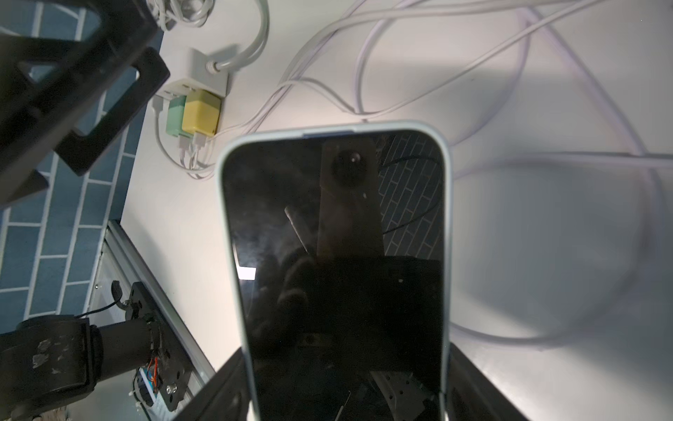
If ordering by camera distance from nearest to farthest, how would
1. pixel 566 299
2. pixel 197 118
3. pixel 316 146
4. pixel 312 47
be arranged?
pixel 316 146 → pixel 566 299 → pixel 312 47 → pixel 197 118

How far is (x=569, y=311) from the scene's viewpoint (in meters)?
0.12

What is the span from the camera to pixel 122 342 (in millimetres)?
309

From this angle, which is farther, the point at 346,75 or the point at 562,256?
the point at 346,75

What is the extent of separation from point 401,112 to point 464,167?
0.06 metres

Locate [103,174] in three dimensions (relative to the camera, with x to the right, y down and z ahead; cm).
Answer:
(-44.4, -7.6, 44.1)

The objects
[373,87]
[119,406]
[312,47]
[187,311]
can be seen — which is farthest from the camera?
[119,406]

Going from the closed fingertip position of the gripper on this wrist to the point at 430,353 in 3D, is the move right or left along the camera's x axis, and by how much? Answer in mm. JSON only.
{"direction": "right", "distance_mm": 30}

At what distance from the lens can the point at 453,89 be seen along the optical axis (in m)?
0.16

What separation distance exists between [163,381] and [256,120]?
346 mm

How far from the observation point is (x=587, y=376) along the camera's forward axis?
11.6 centimetres

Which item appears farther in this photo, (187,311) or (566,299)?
(187,311)

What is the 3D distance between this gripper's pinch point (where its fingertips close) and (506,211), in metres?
0.12

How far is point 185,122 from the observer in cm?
28.8

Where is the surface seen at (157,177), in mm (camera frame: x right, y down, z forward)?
(-299, -62, 386)

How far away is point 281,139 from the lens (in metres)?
0.07

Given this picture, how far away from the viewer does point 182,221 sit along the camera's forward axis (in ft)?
1.10

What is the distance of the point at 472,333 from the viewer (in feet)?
0.46

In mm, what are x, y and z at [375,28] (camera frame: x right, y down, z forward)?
(29, -145, 194)

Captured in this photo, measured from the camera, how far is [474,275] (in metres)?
0.14

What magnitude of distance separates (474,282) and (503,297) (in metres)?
0.02

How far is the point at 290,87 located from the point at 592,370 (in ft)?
0.95

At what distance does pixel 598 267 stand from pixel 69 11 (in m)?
0.66

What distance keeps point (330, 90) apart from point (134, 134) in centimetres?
45.3

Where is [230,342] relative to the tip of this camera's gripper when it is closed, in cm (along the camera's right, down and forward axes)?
(-12.3, 7.9, 16.8)

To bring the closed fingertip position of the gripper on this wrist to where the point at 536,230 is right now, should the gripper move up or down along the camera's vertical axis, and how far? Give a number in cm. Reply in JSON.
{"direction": "up", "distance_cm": 4.4}

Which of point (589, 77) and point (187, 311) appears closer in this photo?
point (589, 77)
